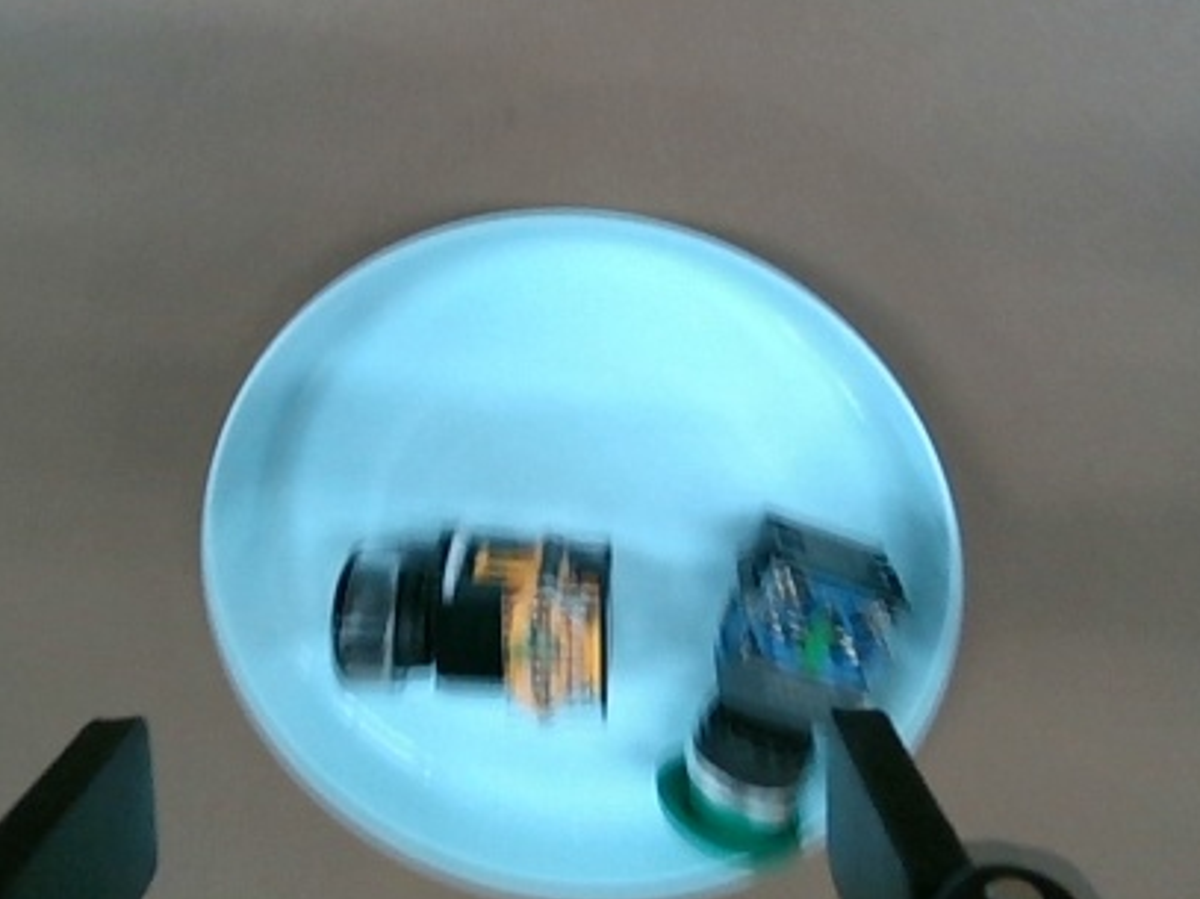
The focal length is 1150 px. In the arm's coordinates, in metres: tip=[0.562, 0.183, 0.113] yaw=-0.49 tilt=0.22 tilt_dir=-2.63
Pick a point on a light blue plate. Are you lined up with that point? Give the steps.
Light blue plate: pixel (608, 378)
Going straight down, the gripper lands at: (585, 422)
Offset right in the picture ~ 0.006 m
Offset up in the picture ~ 0.012 m
Picture right, in the arm's axes = (cos(yaw), sin(yaw)) = (cos(-0.49), sin(-0.49)) = (0.882, -0.471)
Picture up, in the arm's axes = (-sin(yaw), cos(yaw)) = (0.471, 0.882)
Move = offset right * picture right + offset up * picture up = 0.006 * (0.882, -0.471) + 0.012 * (0.471, 0.882) = (0.011, 0.008) m
Target = tip + move = (0.562, 0.183) + (0.011, 0.008) = (0.573, 0.191) m
Length of the move = sqrt(0.011**2 + 0.008**2) = 0.014 m
Lined up (within 0.02 m)? 0.014 < 0.02, so yes
